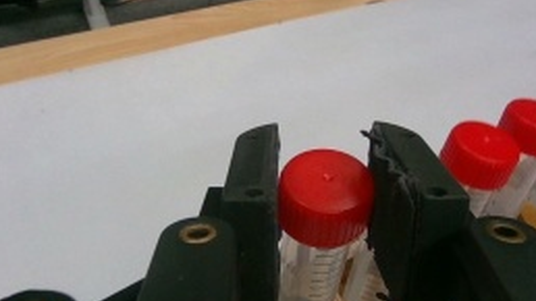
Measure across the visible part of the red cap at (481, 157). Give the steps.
Physical span ≈ 2.0 cm
Opposite edges: (446, 139), (511, 172)
Span in the image = √((511 − 446)² + (172 − 139)²) = 73 px
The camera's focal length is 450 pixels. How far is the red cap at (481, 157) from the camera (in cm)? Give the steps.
Depth = focal length × physical span ÷ span in the image = 450 × 2.0 ÷ 73 = 12.3 cm
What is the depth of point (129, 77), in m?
0.370
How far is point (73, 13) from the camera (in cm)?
170.4
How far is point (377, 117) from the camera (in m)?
0.352
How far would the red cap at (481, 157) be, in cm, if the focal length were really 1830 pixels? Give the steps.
Depth = focal length × physical span ÷ span in the image = 1830 × 2.0 ÷ 73 = 50.1 cm
